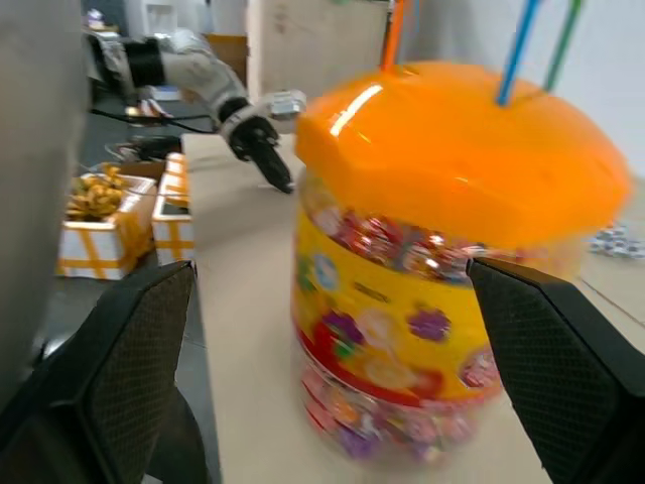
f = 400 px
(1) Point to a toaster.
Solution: not visible
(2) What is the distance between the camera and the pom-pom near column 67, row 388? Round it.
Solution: not in the image
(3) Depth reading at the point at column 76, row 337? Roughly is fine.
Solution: around 63 mm
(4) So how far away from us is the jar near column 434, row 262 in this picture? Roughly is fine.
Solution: around 143 mm
